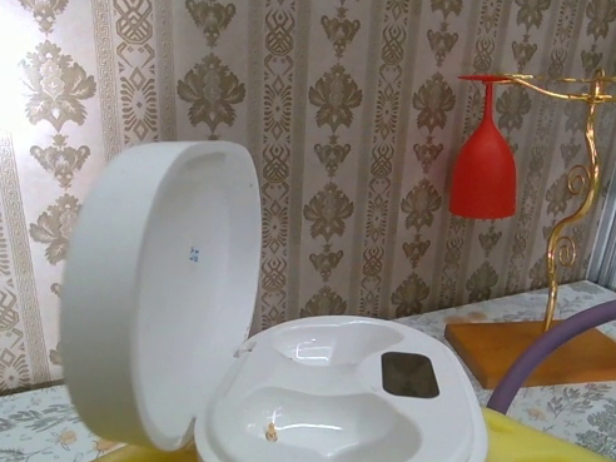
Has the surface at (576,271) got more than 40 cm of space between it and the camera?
Yep.
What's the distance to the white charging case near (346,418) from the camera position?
It's 6.2 cm away.
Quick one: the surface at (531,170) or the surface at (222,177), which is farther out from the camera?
The surface at (531,170), by depth.
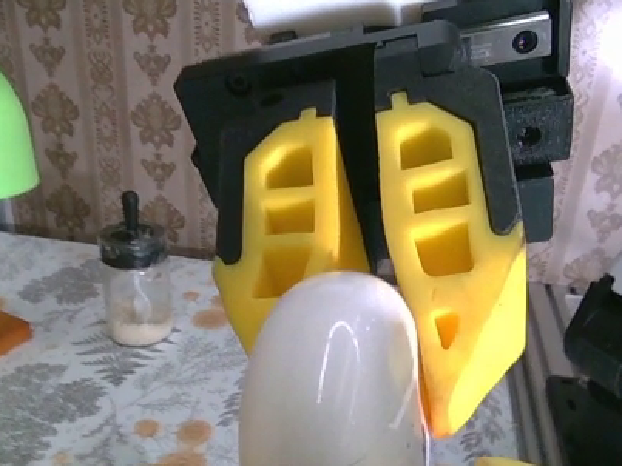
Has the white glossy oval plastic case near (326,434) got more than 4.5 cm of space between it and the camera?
Yep.
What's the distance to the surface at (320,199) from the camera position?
It's 12.1 cm away.
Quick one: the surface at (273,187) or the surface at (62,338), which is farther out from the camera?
The surface at (62,338), by depth.
